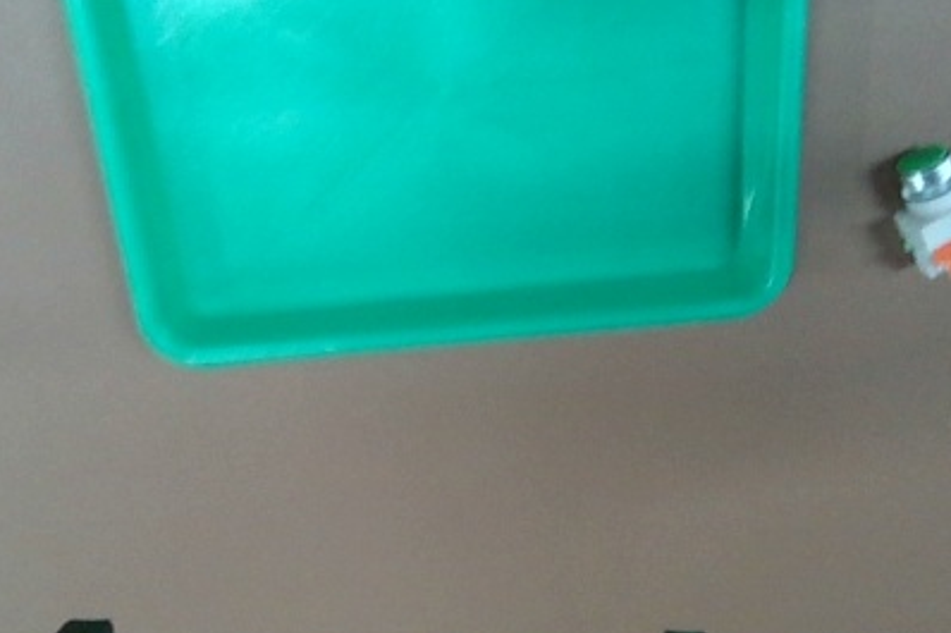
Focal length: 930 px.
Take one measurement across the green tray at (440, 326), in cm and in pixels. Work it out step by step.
True size ~ 33.9 cm
Edges: (89, 107), (806, 33)
Size in the image = sqrt((806 - 89)**2 + (107 - 33)**2) = 721 px
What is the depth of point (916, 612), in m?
0.60
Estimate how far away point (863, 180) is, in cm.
48.4
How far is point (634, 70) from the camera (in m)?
0.46
